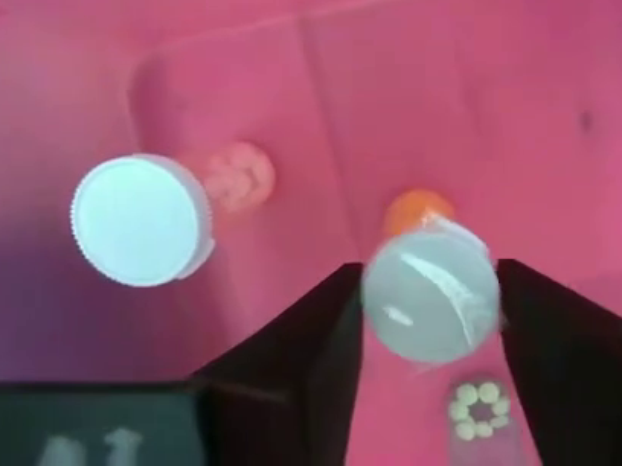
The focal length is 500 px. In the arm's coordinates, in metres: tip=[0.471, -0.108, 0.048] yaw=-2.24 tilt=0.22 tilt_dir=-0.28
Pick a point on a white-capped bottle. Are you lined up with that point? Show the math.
White-capped bottle: at (429, 290)
Spot straight below the gripper: (426, 283)
Gap right in the image: about 0.001 m
Gap up in the image: about 0.006 m
Image right, in the arm's axes = (cos(yaw), sin(yaw)) = (cos(-2.24), sin(-2.24)) = (-0.620, -0.784)
Image up, in the arm's axes = (-sin(yaw), cos(yaw)) = (0.784, -0.620)
Move = gap right * image right + gap up * image up = 0.001 * (-0.620, -0.784) + 0.006 * (0.784, -0.620) = (0.004, -0.005) m
New position = tip + move = (0.471, -0.108) + (0.004, -0.005) = (0.475, -0.113) m
Distance to move = sqrt(0.004^2 + (-0.005)^2) = 0.006 m
Lined up (within 0.02 m)? 0.006 < 0.02, so yes
